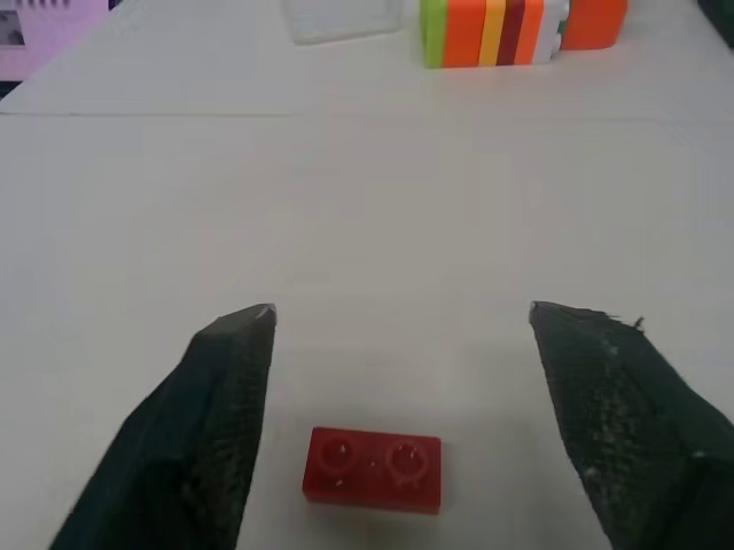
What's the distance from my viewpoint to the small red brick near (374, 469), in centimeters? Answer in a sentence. Seen from the camera, the small red brick near (374, 469) lies at a depth of 11.1 centimeters.
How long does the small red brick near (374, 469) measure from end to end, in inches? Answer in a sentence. The object referred to as the small red brick near (374, 469) is roughly 1.3 inches long.
